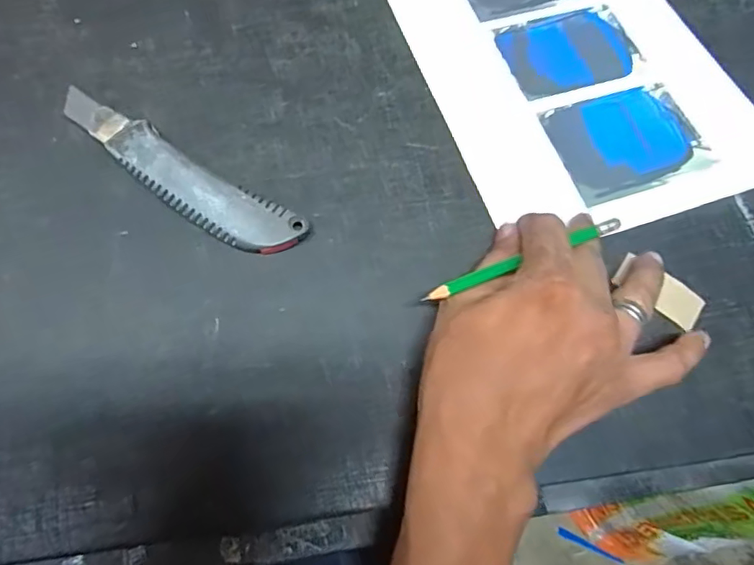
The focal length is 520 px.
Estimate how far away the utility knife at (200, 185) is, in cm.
31.7
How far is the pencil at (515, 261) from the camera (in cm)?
28.4
